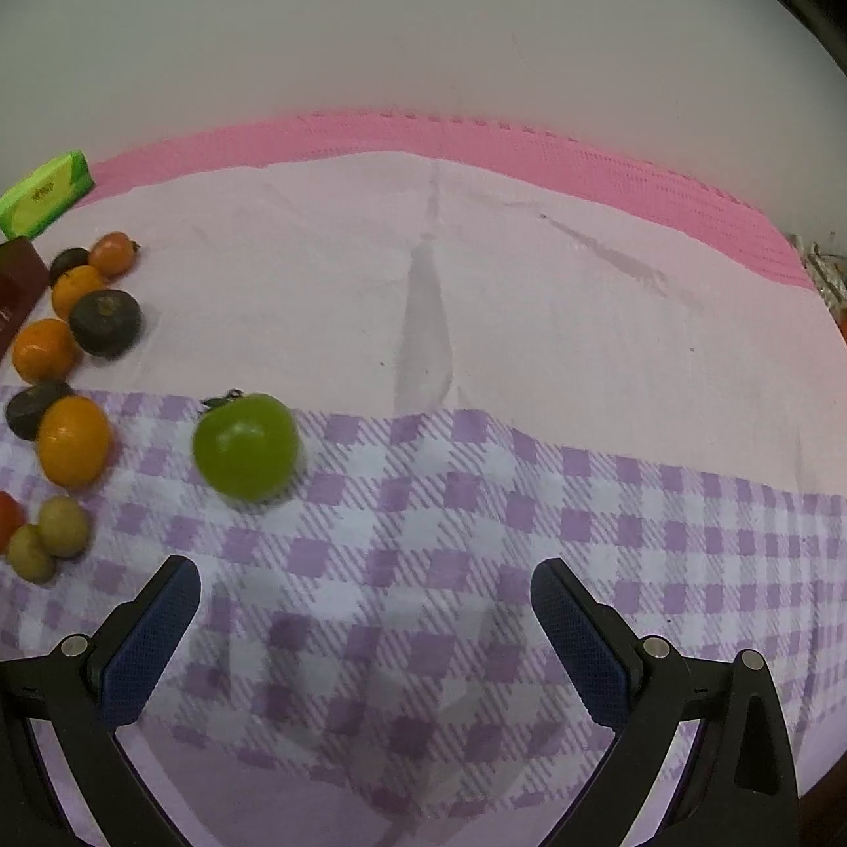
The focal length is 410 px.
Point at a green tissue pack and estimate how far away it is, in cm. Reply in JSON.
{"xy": [73, 185], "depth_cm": 29.8}
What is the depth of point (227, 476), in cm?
12.3
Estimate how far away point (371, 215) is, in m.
0.22
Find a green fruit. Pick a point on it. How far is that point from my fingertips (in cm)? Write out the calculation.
Where the fingertips would meet: pixel (369, 560), depth ≈ 12.9 cm
Green fruit: pixel (247, 441), depth ≈ 12.1 cm
Ahead = object depth - fingertip depth = 12.1 - 12.9 = -0.8 cm
Right of the fingertips ≈ -3.7 cm
Down from the fingertips ≈ -3.9 cm
Total distance = √(ahead² + right² + down²) = √((-0.8)² + (-3.7)² + (-3.9)²) = 5.4 cm
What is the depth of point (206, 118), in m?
0.34
